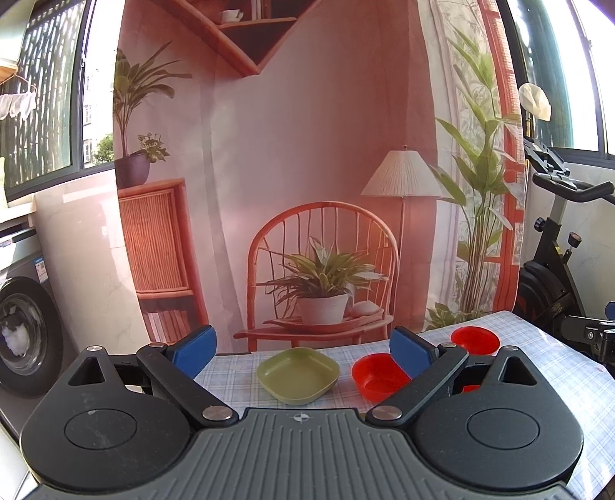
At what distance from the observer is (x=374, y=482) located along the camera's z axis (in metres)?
0.04

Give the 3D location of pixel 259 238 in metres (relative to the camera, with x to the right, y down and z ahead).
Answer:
(-0.102, -0.052, 0.695)

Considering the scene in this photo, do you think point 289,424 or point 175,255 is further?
point 175,255

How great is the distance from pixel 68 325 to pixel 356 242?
135.8 cm

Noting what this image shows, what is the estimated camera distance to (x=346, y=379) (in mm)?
527

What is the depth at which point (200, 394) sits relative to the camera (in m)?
0.07

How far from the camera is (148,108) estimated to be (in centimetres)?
56.6

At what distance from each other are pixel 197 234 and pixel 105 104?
908 mm

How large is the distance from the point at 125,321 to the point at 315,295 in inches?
33.88

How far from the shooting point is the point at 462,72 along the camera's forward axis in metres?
0.60

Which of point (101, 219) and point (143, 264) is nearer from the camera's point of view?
point (143, 264)

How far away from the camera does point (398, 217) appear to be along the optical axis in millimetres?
714

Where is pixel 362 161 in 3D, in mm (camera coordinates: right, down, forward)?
(148, -238, 660)

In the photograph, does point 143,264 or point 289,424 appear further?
point 143,264

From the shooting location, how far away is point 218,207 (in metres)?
0.66

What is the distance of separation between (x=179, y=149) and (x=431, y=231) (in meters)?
0.69

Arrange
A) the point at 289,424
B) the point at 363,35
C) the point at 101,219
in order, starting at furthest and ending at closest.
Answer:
the point at 101,219, the point at 363,35, the point at 289,424

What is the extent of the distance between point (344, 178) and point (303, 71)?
0.935ft

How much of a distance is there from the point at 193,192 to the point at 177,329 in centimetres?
38.5

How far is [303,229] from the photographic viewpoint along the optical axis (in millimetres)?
698

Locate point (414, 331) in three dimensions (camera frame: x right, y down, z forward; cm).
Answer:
(36.2, 22.9, 84.6)

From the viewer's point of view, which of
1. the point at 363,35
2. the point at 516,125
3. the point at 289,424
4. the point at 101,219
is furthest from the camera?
the point at 101,219

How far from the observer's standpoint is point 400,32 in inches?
21.90
